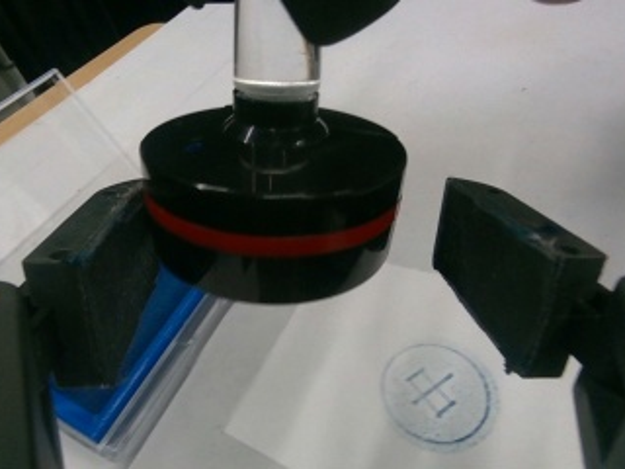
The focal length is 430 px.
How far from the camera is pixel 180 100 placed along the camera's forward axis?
37.5 cm

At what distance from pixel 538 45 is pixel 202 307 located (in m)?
0.329

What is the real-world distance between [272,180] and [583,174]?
0.228 meters

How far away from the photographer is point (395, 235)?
0.227 meters

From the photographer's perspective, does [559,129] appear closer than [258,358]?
No

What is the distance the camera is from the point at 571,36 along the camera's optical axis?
35.1 cm

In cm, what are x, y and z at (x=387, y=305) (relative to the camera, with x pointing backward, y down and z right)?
(-19.8, 3.3, 3.4)

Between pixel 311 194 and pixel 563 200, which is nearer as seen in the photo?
pixel 311 194

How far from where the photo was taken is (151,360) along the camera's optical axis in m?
0.178

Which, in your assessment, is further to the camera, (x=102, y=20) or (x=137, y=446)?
(x=102, y=20)

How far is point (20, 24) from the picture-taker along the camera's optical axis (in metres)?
1.430

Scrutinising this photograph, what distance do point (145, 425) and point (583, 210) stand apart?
0.755 ft

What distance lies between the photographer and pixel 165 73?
42.5 cm

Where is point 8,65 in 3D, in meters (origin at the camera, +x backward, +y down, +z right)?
(-1.466, -0.626, -1.122)

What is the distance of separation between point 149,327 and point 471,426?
0.139 m

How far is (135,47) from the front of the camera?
0.494m

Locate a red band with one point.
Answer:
(270, 241)

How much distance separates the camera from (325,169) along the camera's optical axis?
0.243 feet
